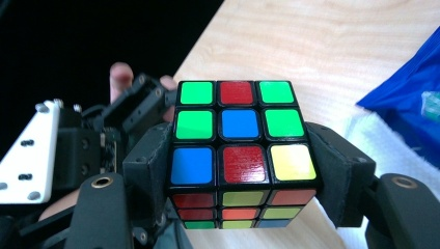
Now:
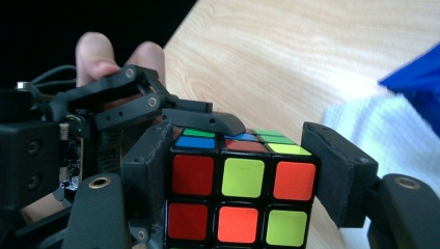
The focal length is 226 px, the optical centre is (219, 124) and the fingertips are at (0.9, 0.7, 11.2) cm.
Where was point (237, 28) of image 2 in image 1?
[233, 63]
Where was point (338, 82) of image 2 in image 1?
[325, 105]
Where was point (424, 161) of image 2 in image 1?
[400, 166]
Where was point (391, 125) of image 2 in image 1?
[370, 138]
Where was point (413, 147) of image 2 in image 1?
[389, 156]
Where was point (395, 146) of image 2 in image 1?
[376, 156]
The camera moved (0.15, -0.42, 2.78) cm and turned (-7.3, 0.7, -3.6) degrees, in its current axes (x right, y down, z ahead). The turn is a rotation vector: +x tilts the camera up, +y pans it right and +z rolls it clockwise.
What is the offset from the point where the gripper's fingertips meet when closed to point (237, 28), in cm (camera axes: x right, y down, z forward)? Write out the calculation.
Same point in image 1: (233, 63)
Lens distortion: small
Without the rotation = (233, 63) rotated by (7.3, -0.7, 3.6) degrees = (236, 32)
Disparity in y = 32 - 28 = 4 px, too small to triangulate
Depth ~ 33.6 cm
Right of the camera = (x - centre x) * depth / focal length = (237 - 219) * 33.6 / 226 = 2.7 cm
Down from the camera = (y - centre y) * depth / focal length = (28 - 124) * 33.6 / 226 = -14.3 cm
Offset = (right, down, depth) - fingertips = (2.7, -14.3, 33.6) - (0.9, 0.7, 11.2) = (1.8, -15.0, 22.4) cm
Between the fingers? no
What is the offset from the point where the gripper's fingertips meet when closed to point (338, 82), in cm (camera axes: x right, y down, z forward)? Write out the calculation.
Same point in image 1: (325, 105)
Lens distortion: small
Without the rotation = (325, 105) rotated by (7.3, -0.7, 3.6) degrees = (325, 82)
Disparity in x = 325 - 338 = -13 px
Pixels from centre = 325 - 219 = 106 px
Depth = (focal length * move right - pixels from centre * move ahead) / disparity = (226 * 0.15 - 106 * 2.78) / (-13) = (33.9 - 294.68) / (-13) = -260.78 / (-13) = 20.1 cm
Right of the camera = (x - centre x) * depth / focal length = (338 - 219) * 20.1 / 226 = 10.6 cm
Down from the camera = (y - centre y) * depth / focal length = (82 - 124) * 20.1 / 226 = -3.7 cm
Offset = (right, down, depth) - fingertips = (10.6, -3.7, 20.1) - (0.9, 0.7, 11.2) = (9.7, -4.4, 8.9) cm
Between the fingers? no
